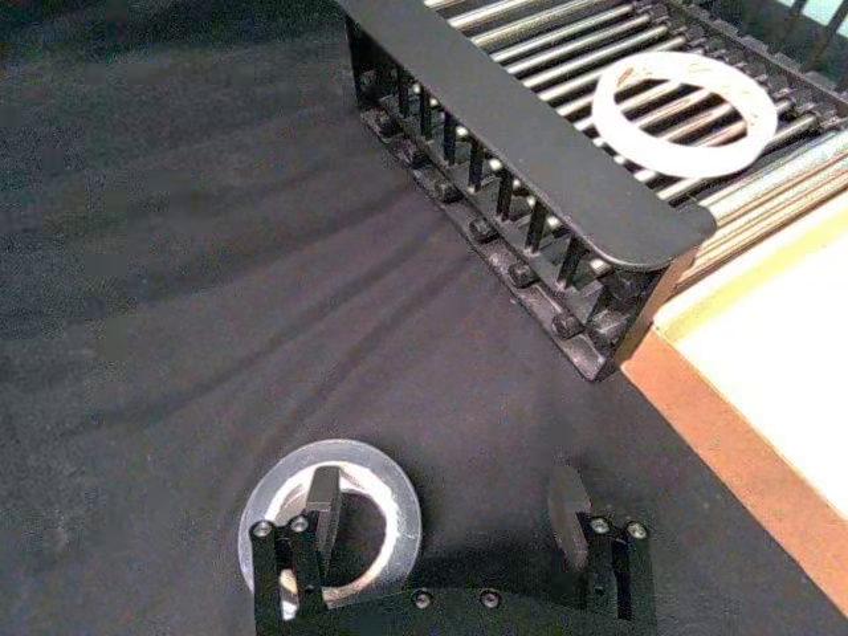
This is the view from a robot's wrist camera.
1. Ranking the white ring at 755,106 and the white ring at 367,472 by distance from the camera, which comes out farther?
The white ring at 755,106 is farther.
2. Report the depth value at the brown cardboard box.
17.0 cm from the camera.
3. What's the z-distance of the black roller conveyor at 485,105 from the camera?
Close to 18.3 cm.
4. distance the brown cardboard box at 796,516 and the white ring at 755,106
Approximately 21.8 cm.
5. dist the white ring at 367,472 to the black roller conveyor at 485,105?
Looks like 13.4 cm.
